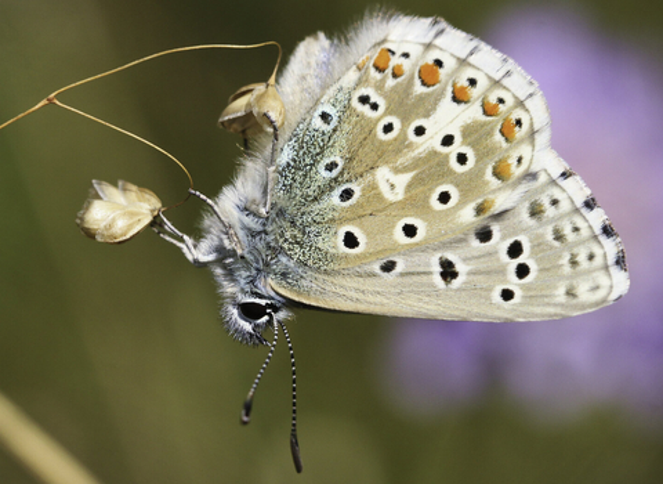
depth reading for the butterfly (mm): 46
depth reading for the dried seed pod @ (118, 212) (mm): 42
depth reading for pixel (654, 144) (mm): 63
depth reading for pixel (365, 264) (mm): 46
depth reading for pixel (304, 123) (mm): 46
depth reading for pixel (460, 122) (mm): 45
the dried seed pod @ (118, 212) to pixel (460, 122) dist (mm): 15
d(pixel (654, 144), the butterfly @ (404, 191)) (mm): 24
